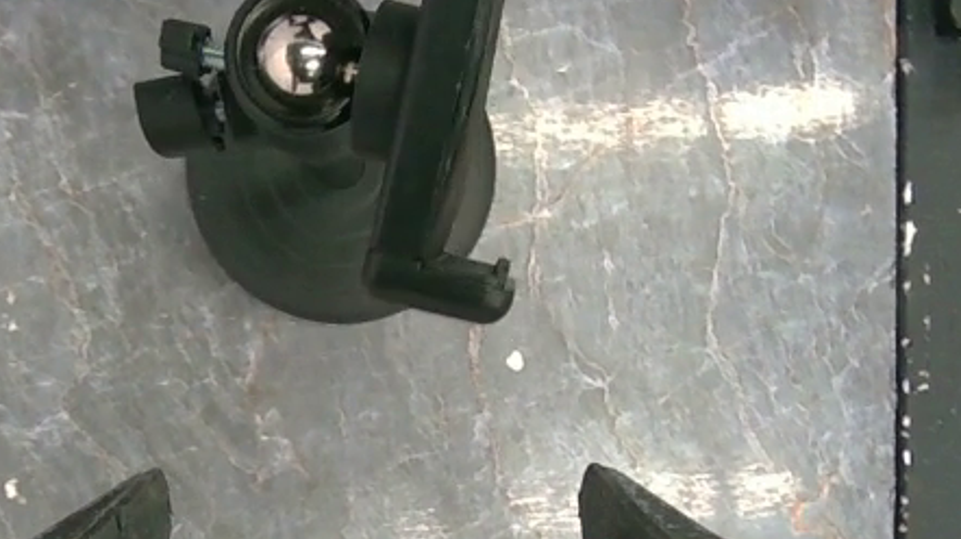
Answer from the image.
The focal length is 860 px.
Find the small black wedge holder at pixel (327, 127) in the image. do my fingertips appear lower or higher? lower
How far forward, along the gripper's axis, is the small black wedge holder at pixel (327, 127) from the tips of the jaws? roughly 0.057 m
